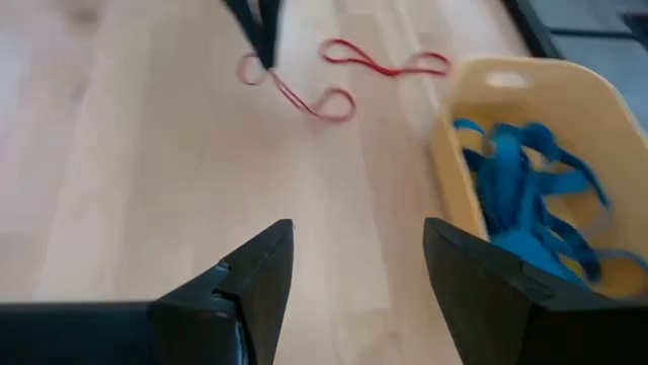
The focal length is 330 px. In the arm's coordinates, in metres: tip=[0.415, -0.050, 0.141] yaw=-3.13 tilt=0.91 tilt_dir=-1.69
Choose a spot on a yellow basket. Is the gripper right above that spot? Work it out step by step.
Yellow basket: at (511, 90)
Spot straight below the gripper: (305, 308)
Error right in the image ≈ 0.171 m
Error up in the image ≈ 0.178 m
Image right, in the arm's axes = (cos(yaw), sin(yaw)) = (cos(-3.13), sin(-3.13)) = (-1.000, -0.012)
Image up, in the arm's axes = (-sin(yaw), cos(yaw)) = (0.012, -1.000)
Move = error right * image right + error up * image up = 0.171 * (-1.000, -0.012) + 0.178 * (0.012, -1.000) = (-0.169, -0.180) m
New position = tip + move = (0.415, -0.050) + (-0.169, -0.180) = (0.246, -0.230) m
Length of the move = sqrt((-0.169)^2 + (-0.180)^2) = 0.247 m
Lined up (within 0.02 m)? 0.247 >= 0.02, so no
